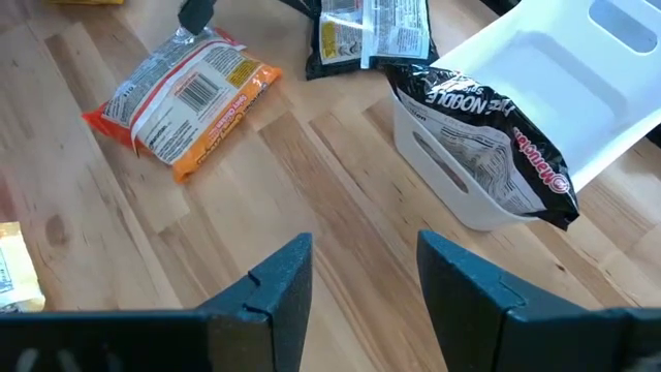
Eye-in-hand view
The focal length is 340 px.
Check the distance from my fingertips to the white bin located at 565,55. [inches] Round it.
13
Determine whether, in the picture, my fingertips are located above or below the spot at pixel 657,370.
Above
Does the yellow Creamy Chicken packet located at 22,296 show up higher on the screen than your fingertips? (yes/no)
No
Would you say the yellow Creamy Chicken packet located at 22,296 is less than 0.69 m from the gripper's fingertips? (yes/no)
Yes
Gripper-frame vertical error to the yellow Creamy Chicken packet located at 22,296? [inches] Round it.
down by 5
